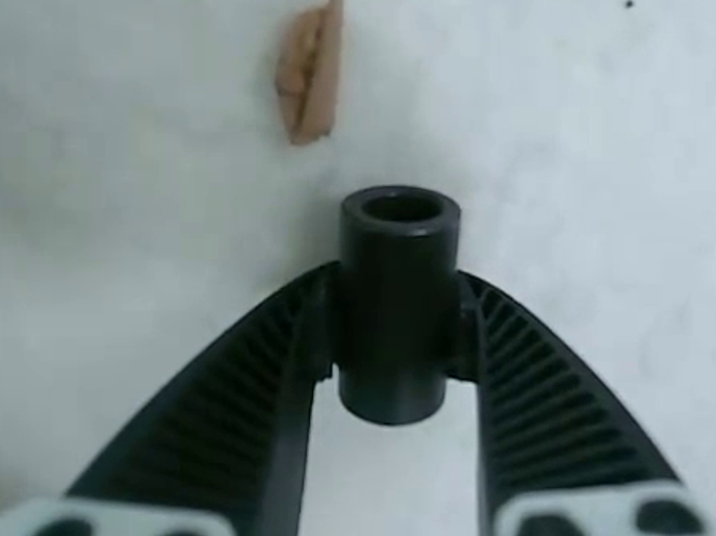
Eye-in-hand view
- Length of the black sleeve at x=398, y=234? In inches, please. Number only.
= 1.6
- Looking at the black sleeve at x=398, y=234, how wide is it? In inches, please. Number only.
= 0.7
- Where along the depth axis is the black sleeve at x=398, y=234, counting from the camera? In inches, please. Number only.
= 4.1
